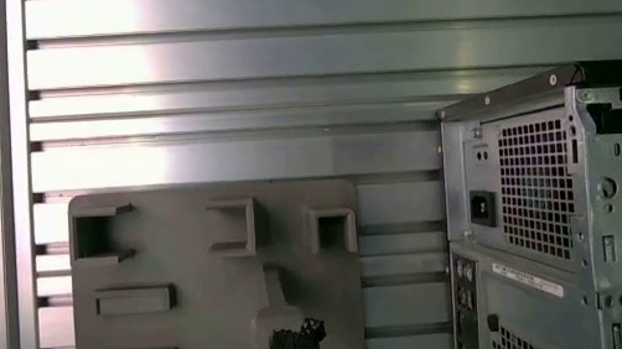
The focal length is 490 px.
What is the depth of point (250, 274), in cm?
37.0
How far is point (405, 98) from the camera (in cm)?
38.4
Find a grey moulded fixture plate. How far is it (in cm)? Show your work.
Location: (217, 279)
Endpoints: (74, 311), (362, 289)
Span in pixels = √((362 − 74)² + (311 − 289)²) = 289 px
Actual span ≈ 21.8 cm
Depth = focal length × actual span / span in pixels = 490 × 21.8 / 289 = 37.0 cm
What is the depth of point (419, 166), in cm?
38.3
